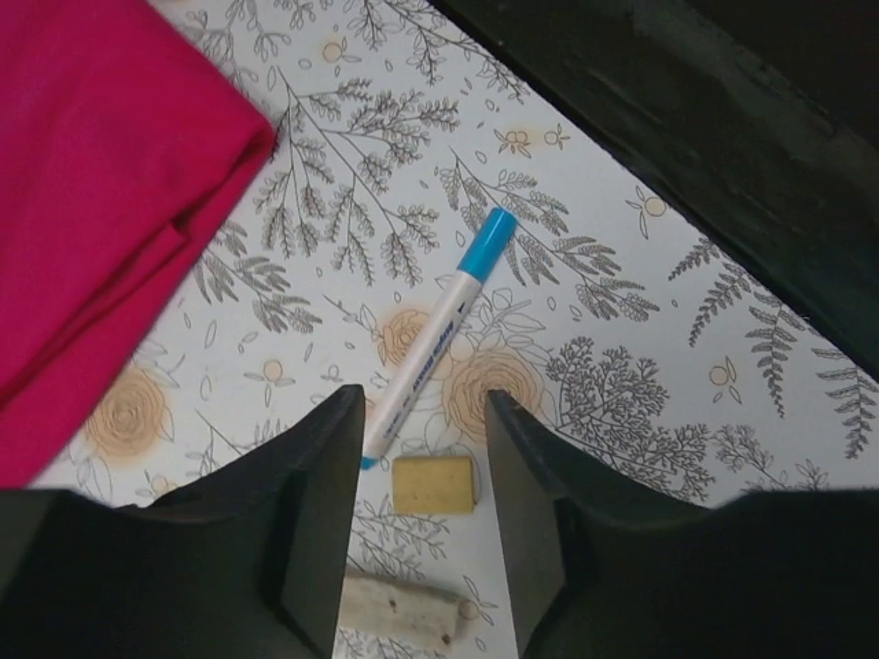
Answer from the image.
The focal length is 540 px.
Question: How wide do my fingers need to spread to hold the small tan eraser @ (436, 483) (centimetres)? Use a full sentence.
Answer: To grasp the small tan eraser @ (436, 483), the gripper must open about 2.3 cm.

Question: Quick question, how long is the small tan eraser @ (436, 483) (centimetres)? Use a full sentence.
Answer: The true length of the small tan eraser @ (436, 483), not its pixel size, is 3.3 cm.

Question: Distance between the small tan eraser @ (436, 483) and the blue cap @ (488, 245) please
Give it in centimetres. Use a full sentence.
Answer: Measured point to point, the small tan eraser @ (436, 483) and the blue cap are 9.9 cm apart.

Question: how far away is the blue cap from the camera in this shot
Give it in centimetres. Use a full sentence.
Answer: The blue cap has a depth from the camera of 22.1 cm.

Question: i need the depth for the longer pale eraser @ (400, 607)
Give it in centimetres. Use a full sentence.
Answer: The estimated depth of the longer pale eraser @ (400, 607) from the camera is 21.5 cm.

